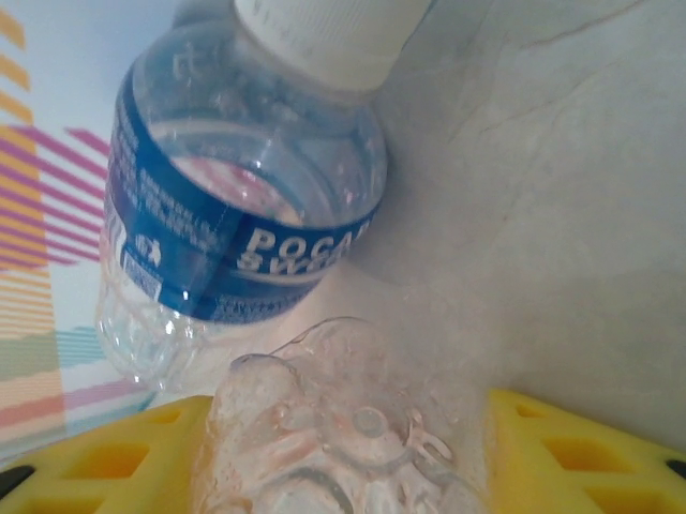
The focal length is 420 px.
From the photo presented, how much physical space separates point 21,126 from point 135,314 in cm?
5.8

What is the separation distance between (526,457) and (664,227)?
0.043 m

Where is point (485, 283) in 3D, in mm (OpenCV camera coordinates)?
(33, 6, 95)

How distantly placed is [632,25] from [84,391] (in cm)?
46.6

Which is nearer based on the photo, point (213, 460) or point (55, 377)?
point (213, 460)

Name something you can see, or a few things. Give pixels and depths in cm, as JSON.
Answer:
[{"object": "blue-labelled bottle", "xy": [236, 236], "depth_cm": 8.0}]

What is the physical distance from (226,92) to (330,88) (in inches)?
0.82

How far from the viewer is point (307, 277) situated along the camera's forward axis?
9.9 cm

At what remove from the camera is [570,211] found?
3.07 inches

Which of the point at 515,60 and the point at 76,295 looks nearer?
the point at 515,60

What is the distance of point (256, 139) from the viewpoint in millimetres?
77

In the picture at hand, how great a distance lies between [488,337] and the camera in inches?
3.78

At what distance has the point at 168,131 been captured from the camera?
7.7 centimetres

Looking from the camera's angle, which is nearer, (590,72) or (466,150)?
(590,72)

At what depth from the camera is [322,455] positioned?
3.01 inches

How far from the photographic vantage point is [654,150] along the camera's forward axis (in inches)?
2.62

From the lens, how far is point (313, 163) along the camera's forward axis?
0.269ft

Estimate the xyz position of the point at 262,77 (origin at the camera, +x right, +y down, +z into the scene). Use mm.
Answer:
(-13, -31, 73)
